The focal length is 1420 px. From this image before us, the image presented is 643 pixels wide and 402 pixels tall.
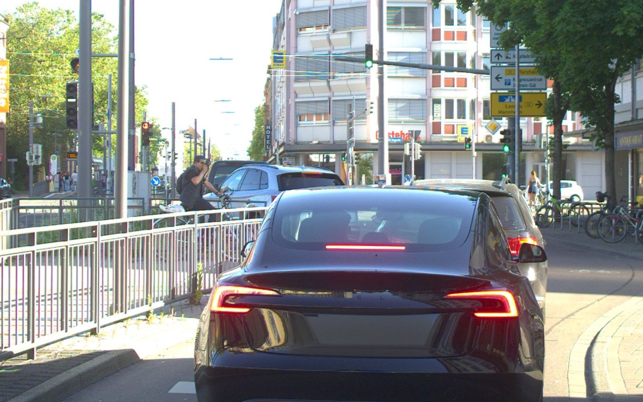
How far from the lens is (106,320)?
11656 mm

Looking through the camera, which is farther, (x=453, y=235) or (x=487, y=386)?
(x=453, y=235)

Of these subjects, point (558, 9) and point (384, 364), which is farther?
point (558, 9)

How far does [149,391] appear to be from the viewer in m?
9.86

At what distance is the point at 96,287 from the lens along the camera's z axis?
11.5 m

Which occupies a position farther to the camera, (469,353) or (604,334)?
(604,334)

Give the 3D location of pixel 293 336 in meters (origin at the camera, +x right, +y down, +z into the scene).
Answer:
(-0.14, 0.65, 6.89)

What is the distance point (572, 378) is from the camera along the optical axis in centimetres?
1065

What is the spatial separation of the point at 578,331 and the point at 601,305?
2761 millimetres

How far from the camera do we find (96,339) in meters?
11.7

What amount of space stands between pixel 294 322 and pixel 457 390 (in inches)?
33.9

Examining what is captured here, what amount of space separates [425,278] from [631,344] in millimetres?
6601

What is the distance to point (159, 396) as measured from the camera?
9.70 m

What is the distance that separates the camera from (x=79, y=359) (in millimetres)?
10534

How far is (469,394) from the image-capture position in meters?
6.81

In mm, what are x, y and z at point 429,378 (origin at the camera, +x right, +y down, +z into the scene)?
(514, 841, 6781)

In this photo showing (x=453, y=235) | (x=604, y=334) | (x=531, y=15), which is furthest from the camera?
(x=531, y=15)

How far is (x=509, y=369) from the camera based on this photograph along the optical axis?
6805 millimetres

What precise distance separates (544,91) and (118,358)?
39683 millimetres

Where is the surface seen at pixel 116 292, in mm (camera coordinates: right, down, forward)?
(-1727, 767, 11973)

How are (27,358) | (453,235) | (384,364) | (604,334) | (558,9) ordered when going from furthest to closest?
(558,9) > (604,334) > (27,358) > (453,235) > (384,364)

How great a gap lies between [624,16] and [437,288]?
21.9 metres

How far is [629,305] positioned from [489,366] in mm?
9923
